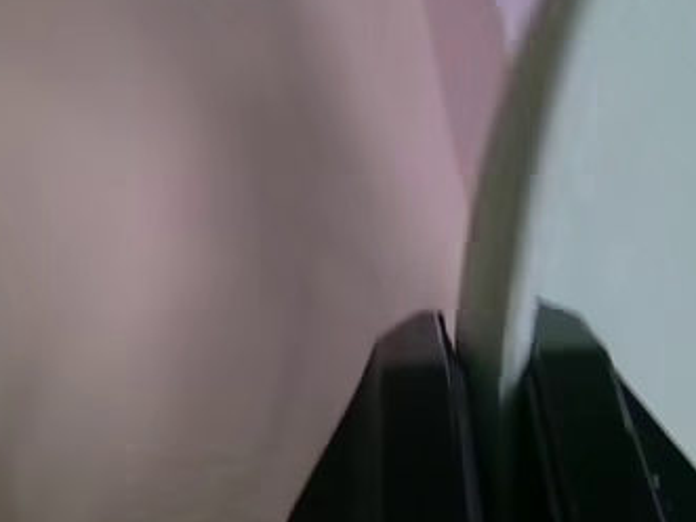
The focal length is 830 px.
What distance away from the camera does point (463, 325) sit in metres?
0.079

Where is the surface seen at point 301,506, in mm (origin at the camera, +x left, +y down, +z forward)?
(4, 19, 65)

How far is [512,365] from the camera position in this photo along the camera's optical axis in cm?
7.3

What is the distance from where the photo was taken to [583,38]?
76mm

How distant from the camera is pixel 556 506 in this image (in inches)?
2.47

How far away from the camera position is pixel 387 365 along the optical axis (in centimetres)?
7.5

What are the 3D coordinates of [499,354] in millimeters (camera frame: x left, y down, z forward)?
(-14, 8, 74)

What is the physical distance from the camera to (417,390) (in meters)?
0.072

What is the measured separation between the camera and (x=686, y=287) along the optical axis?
13.0 cm

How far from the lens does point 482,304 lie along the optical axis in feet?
0.251

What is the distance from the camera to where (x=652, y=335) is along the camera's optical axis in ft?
0.405
